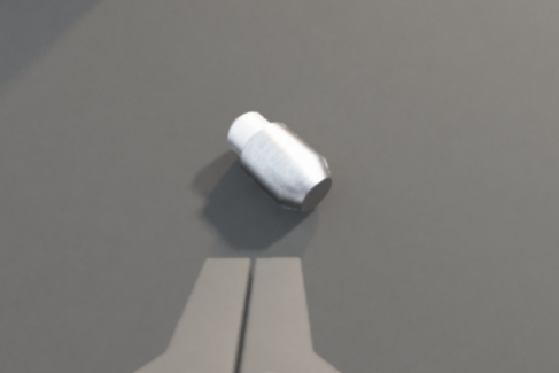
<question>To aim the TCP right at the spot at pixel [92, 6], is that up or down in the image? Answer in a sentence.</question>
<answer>In my own camera frame, to point at the spot at pixel [92, 6] I have to go up.</answer>
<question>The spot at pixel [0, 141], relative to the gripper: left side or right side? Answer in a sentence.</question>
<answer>With respect to the fingers, the spot at pixel [0, 141] is located on the left.</answer>
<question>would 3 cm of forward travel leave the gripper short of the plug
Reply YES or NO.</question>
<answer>YES</answer>
